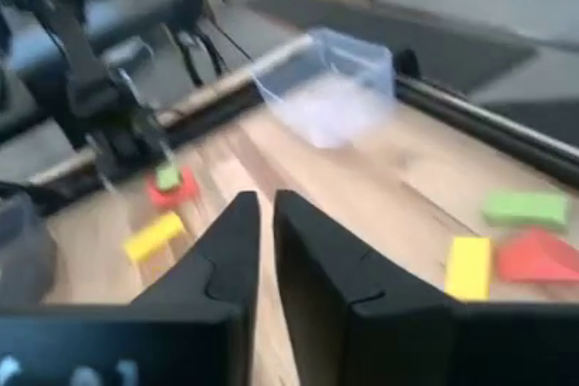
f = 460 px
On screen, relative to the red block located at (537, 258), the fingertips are higher.
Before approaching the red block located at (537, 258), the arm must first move 23.0 centimetres to the right and 15.5 centimetres down.
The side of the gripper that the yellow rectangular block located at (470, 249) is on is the right.
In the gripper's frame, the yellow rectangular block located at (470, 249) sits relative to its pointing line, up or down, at 16.8 centimetres down.
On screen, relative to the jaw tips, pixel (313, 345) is lower.
